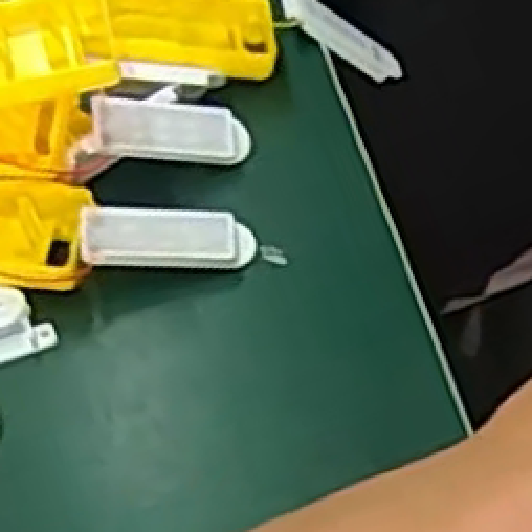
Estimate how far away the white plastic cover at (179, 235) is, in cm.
43.7
